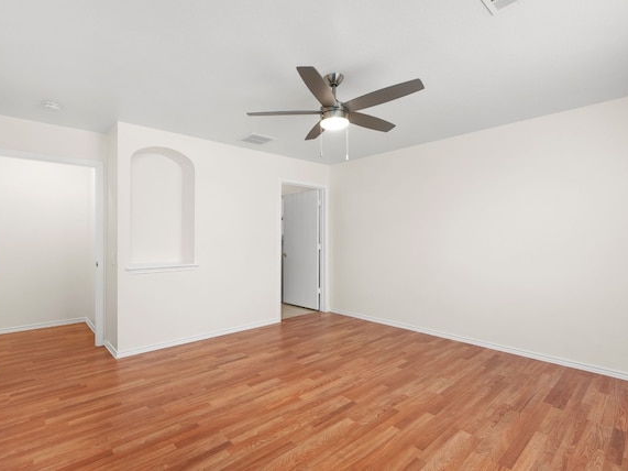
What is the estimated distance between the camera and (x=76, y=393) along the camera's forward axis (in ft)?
8.87

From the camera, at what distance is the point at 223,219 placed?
4.42 meters

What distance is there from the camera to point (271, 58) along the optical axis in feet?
7.64

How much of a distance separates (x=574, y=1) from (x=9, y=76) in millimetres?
3781

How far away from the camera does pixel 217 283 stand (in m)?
4.36

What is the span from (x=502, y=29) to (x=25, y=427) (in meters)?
4.00

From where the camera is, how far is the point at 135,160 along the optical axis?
3959mm

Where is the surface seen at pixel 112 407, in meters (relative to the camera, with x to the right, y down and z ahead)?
(-1.52, 1.30, 2.48)

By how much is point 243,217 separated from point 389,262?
2.21 meters

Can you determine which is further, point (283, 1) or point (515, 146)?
point (515, 146)

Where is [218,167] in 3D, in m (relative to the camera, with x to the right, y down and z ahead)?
(-1.26, -0.89, 4.36)

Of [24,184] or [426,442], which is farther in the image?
[24,184]

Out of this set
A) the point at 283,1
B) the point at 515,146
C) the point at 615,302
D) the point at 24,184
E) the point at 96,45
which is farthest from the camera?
the point at 24,184

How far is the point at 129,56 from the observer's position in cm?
227

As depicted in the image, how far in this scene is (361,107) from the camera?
8.10ft

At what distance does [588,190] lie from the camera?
3.31 m

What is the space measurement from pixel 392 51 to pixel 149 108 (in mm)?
2308

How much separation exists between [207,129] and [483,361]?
393cm

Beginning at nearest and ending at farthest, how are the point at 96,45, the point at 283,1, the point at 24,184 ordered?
1. the point at 283,1
2. the point at 96,45
3. the point at 24,184

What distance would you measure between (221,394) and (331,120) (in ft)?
7.73

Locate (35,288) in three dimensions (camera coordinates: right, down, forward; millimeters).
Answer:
(-3902, 747, 4584)

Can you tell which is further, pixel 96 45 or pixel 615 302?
pixel 615 302

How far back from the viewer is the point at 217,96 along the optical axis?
294 centimetres
